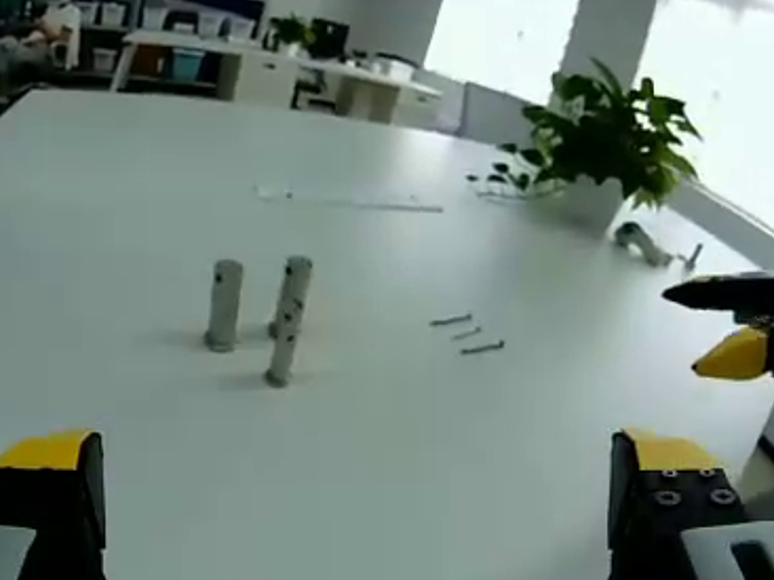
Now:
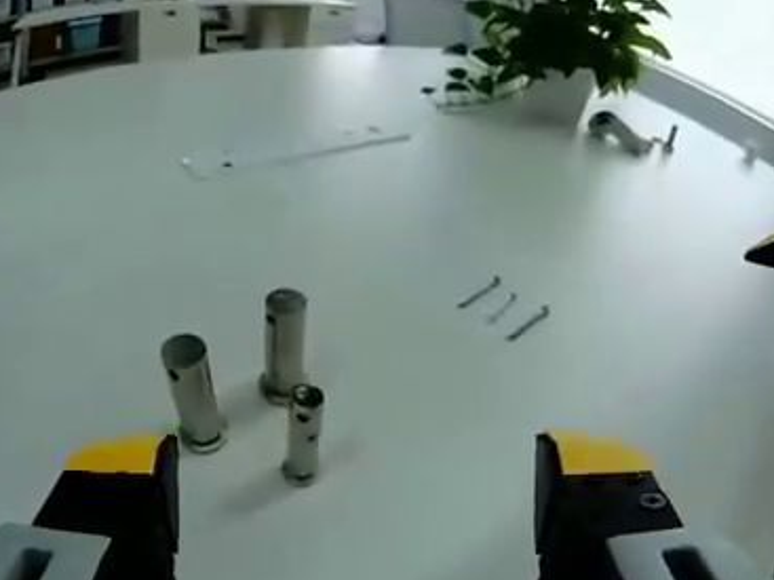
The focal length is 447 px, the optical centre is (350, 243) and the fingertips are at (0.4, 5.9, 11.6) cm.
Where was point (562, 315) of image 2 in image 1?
[514, 349]
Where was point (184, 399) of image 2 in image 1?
[219, 302]
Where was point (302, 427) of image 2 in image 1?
[287, 343]
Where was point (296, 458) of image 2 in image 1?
[276, 366]
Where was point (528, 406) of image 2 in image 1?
[460, 394]
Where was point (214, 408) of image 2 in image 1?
[234, 328]
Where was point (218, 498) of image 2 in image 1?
[217, 380]
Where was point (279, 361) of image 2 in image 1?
[285, 303]
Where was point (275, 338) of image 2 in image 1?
[287, 285]
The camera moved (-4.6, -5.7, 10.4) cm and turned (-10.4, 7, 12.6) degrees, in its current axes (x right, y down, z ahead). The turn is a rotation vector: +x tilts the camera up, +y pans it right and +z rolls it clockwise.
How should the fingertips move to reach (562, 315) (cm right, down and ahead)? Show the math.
Match in image 1: (514, 349)
Lens distortion: large, but it mostly cancels out here
Corrected for the turn = (514, 349) rotated by (10.4, -7, -12.6) degrees = (461, 234)
Parallax in x = 461 − 562 = -101 px
Pixels from centre = 461 − 350 = 111 px
Depth = (focal length × move right − pixels from centre × move ahead) / parallax = (447 × (-4.6) − 111 × 10.4) / (-101) = (-2056.2 − 1154.4) / (-101) = -3210.6 / (-101) = 31.8 cm
Right of the camera ≈ 16.5 cm
Down from the camera ≈ 5.6 cm
Offset = (right, down, depth) − fingertips = (16.5, 5.6, 31.8) − (0.4, 5.9, 11.6) = (16.1, -0.3, 20.2) cm
Between the fingers? no
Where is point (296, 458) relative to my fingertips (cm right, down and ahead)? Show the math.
Match in image 1: (276, 366)
Lens distortion: too large to triangulate
Estimated depth ≈ 17.7 cm
Right of the camera ≈ -2.3 cm
Down from the camera ≈ 9.3 cm
Offset = (right, down, depth) − fingertips = (-2.3, 9.3, 17.7) − (0.4, 5.9, 11.6) = (-2.7, 3.4, 6.1) cm
Between the fingers? no
